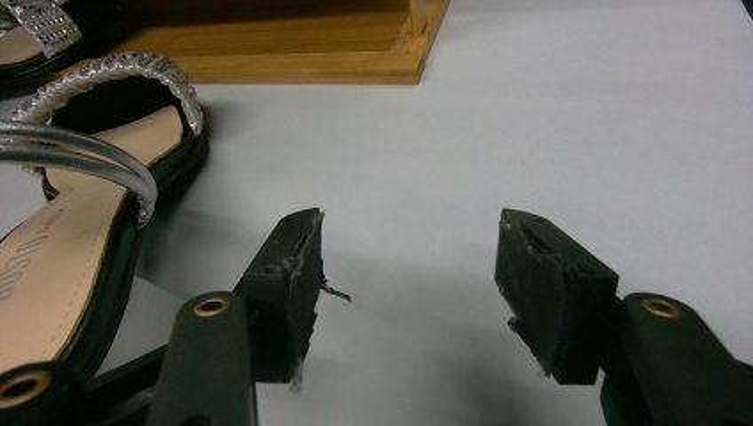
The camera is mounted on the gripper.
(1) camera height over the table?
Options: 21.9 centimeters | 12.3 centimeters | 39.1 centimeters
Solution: 12.3 centimeters
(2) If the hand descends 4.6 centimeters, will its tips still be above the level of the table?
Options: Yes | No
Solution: No
